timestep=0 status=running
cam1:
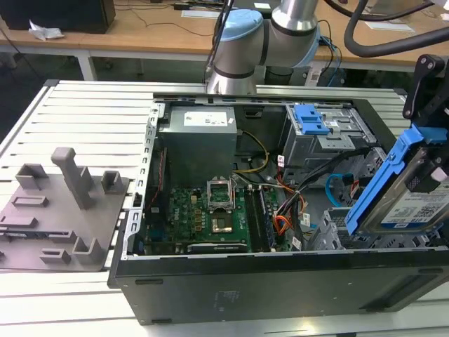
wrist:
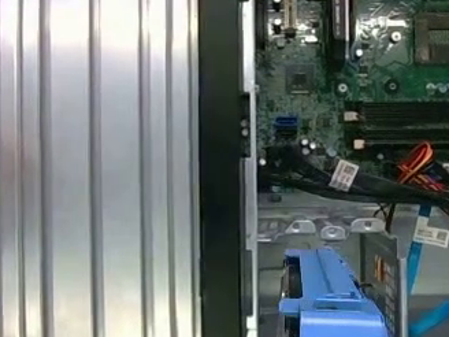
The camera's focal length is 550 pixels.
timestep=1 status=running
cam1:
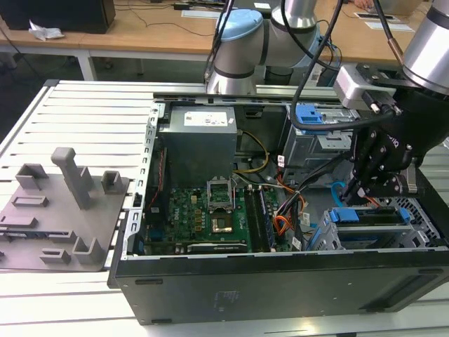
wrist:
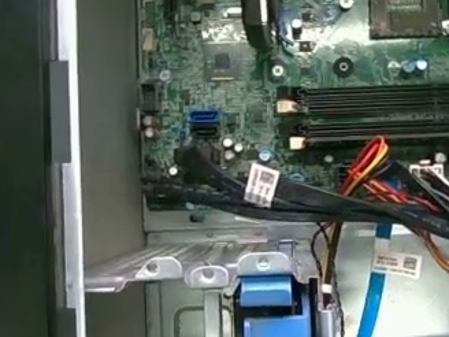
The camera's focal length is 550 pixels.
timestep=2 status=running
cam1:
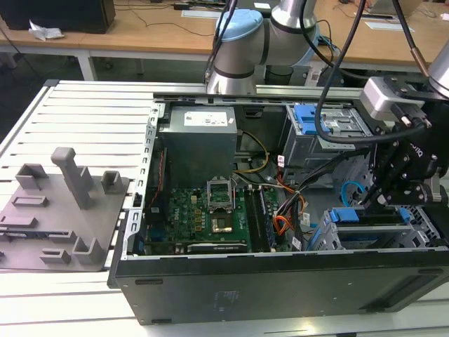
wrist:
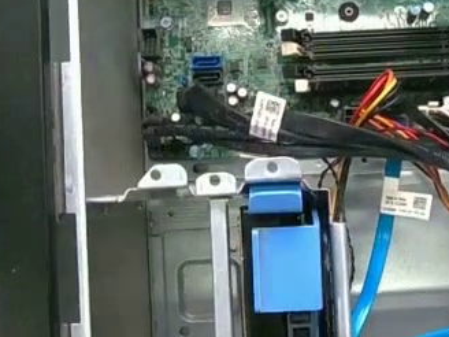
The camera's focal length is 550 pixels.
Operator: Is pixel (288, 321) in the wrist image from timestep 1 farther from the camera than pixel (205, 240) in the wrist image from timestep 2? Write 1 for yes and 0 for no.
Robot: 0
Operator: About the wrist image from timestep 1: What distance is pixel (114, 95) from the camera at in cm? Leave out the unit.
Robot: 27.5
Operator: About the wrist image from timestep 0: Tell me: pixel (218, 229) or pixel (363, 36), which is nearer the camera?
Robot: pixel (218, 229)
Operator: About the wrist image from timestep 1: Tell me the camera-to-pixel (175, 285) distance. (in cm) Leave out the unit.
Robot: 33.6
